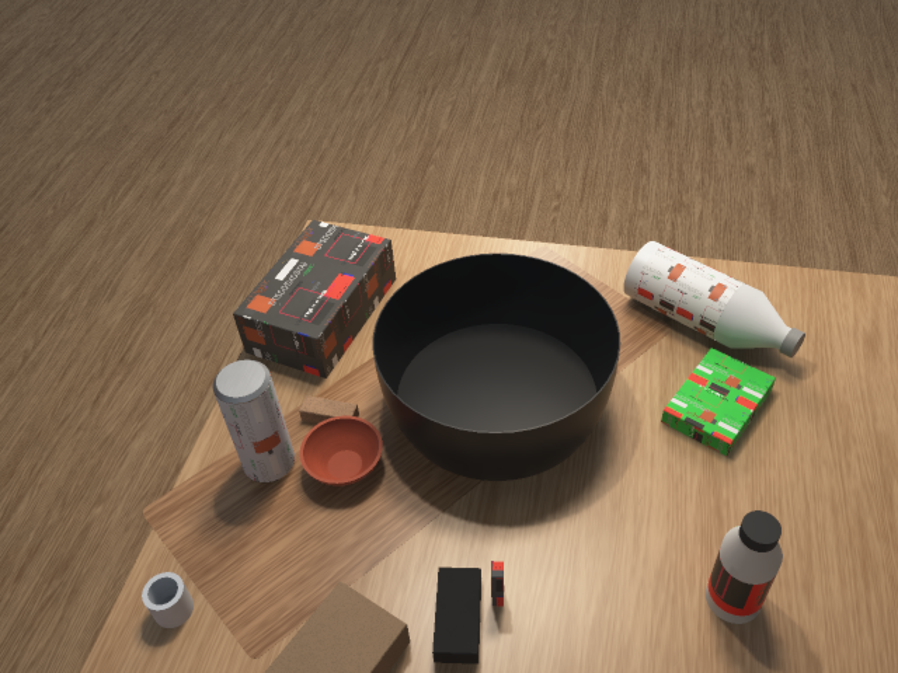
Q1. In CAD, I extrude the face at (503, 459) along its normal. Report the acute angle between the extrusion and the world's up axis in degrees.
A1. 84°

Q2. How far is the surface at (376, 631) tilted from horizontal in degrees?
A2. 0°

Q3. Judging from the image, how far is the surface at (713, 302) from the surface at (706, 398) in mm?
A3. 111 millimeters

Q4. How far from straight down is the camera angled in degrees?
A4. 44°

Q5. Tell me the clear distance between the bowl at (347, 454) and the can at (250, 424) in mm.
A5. 11 millimeters

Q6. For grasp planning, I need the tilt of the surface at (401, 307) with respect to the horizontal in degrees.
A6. 87°

